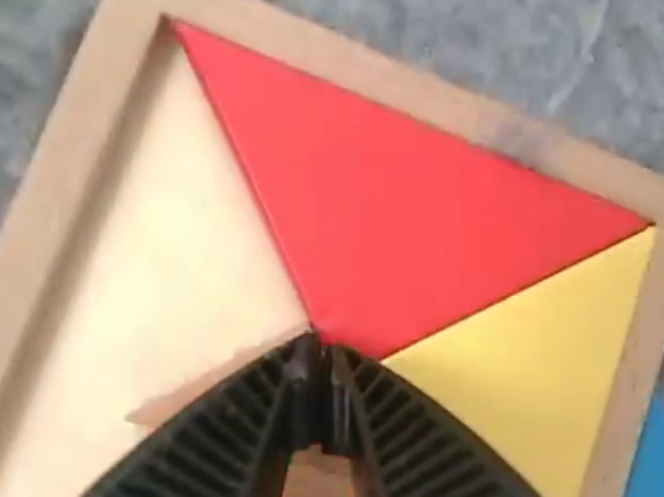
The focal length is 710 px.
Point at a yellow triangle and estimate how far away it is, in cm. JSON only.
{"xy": [523, 370], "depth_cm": 13.2}
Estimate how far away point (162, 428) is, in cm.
9.9
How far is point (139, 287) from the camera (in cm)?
12.7
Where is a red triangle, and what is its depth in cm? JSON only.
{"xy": [408, 228], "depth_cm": 12.9}
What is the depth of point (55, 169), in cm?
12.1
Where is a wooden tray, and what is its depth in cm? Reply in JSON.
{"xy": [19, 401], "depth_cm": 12.0}
